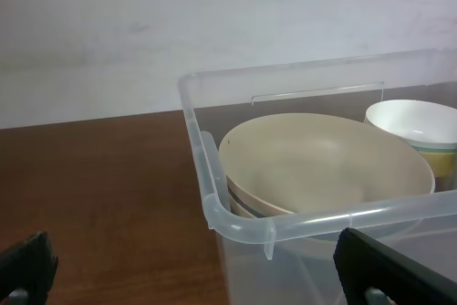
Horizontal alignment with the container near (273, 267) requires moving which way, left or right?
right

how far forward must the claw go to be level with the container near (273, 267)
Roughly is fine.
5 inches

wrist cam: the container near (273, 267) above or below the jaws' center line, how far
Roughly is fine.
6 inches down

